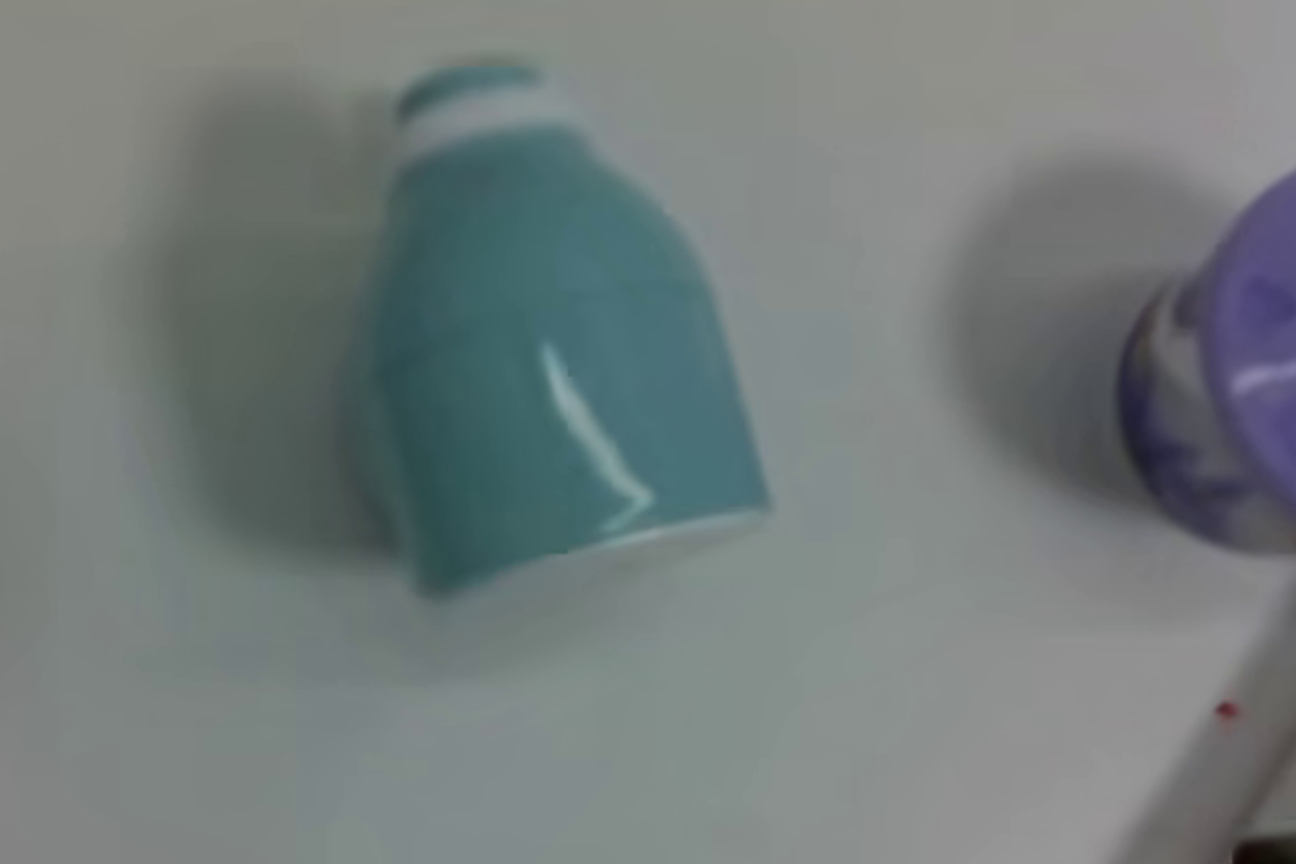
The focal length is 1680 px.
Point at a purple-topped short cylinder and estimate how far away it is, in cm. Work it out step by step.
Pixel: (1244, 358)
Edge pixels: (1241, 217), (1241, 549)
Size in pixels = 549 - 217 = 332 px
Real size ≈ 6.6 cm
Depth = focal length × real size / size in pixels = 1680 × 6.6 / 332 = 33.4 cm
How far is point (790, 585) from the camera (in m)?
0.35
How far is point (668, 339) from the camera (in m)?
0.28
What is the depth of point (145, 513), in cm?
34.9
